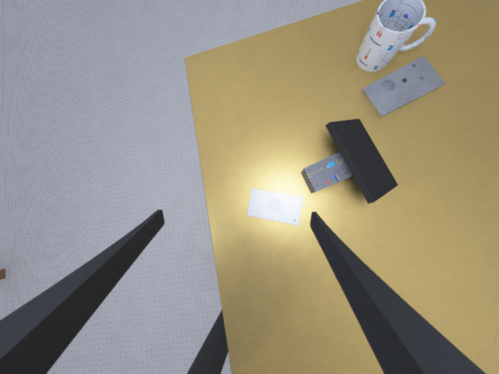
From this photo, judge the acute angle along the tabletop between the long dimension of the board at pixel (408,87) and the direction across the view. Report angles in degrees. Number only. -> 26
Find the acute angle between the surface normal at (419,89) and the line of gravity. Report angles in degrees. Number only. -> 0
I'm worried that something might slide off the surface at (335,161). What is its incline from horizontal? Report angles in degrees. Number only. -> 0
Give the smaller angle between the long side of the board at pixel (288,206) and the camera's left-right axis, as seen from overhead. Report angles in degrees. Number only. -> 10
